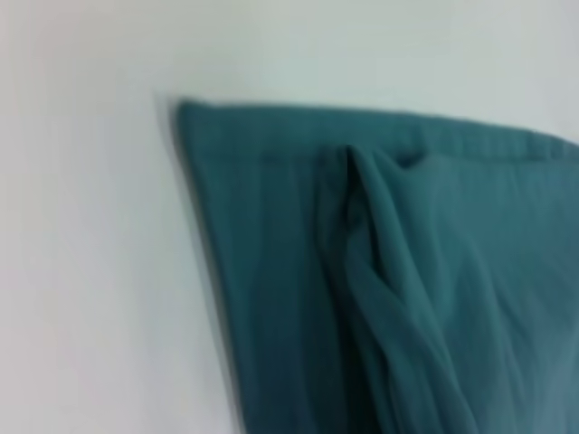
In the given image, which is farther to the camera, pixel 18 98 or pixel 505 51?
pixel 505 51

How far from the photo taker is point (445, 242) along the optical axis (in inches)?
11.50

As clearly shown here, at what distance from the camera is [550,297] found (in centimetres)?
36.9

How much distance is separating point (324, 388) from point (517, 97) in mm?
350

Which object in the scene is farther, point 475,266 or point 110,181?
point 475,266

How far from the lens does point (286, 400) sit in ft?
0.762

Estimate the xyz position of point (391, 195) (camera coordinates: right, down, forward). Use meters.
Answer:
(0.053, -0.012, 0.270)

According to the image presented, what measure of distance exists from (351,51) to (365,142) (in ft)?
0.188

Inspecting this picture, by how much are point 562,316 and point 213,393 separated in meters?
0.259

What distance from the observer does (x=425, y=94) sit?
372mm

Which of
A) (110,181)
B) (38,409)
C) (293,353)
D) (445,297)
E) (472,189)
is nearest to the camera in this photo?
(38,409)

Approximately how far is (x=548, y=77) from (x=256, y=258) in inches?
17.49

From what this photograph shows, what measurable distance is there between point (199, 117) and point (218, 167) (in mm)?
22

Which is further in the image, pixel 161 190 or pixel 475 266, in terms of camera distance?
pixel 475 266

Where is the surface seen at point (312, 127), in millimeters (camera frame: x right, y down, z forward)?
(15, -48, 282)

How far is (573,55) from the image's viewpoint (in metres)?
0.625

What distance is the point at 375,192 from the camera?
259 mm

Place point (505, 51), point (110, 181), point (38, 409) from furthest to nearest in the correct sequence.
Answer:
point (505, 51), point (110, 181), point (38, 409)

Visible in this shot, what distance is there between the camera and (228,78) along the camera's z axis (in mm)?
252

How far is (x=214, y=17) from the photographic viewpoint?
25.5cm

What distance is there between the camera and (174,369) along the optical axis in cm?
20.2

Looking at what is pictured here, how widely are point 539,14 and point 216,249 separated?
51.1 cm

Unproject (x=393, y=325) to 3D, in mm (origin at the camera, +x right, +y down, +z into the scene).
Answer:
(48, 46, 243)
